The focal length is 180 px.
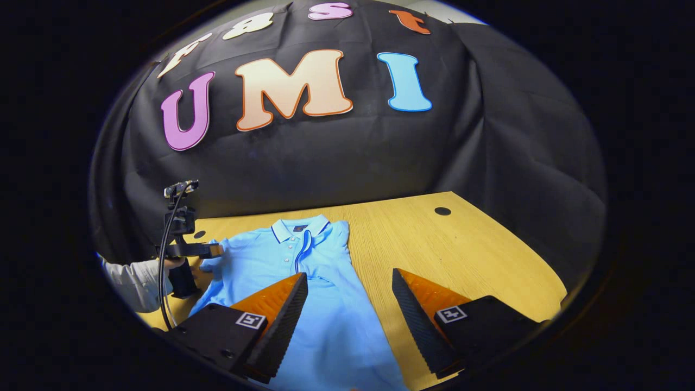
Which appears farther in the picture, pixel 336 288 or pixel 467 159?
pixel 467 159

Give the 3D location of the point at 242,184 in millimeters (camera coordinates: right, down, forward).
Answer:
(-355, -57, 504)

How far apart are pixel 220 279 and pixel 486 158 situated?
3.519 ft

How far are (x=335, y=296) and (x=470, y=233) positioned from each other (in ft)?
1.173

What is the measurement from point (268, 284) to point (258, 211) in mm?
371

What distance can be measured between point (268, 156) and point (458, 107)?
729 millimetres

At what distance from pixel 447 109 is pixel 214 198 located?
93.7 cm

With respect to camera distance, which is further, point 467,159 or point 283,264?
point 467,159

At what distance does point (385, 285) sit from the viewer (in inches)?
10.30

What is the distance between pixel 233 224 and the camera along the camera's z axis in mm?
499

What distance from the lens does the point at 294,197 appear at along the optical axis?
0.562 m

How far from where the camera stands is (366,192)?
1.930 ft

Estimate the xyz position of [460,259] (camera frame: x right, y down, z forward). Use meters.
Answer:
(0.231, 0.140, 0.283)

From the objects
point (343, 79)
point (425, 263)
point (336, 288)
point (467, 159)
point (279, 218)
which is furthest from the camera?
point (467, 159)

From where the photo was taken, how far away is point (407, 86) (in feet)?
1.434

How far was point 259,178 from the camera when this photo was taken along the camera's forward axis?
506 millimetres

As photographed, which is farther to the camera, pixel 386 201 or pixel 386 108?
pixel 386 201

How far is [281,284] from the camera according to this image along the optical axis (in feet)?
0.375

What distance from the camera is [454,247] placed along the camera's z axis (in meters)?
0.323

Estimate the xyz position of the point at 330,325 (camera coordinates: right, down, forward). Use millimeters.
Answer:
(-26, 210, 190)

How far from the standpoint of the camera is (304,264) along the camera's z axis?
31.2cm

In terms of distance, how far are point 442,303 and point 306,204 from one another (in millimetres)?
546

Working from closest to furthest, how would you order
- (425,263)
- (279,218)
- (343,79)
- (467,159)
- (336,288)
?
(336,288) → (425,263) → (343,79) → (279,218) → (467,159)
